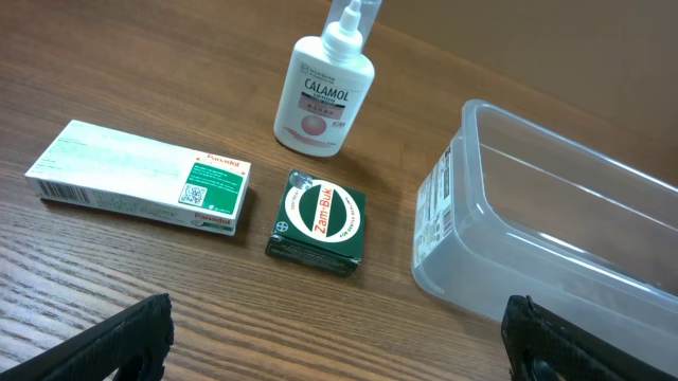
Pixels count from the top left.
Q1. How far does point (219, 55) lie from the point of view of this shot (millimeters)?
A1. It's 362 millimeters away.

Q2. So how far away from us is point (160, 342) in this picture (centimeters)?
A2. Depth: 8.9 centimeters.

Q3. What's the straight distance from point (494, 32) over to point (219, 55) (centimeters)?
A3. Estimated: 42.5 centimeters.

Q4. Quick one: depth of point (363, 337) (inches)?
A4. About 8.8 inches.

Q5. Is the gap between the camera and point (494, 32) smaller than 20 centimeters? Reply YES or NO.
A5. NO

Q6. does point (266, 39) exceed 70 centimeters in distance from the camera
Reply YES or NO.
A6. NO

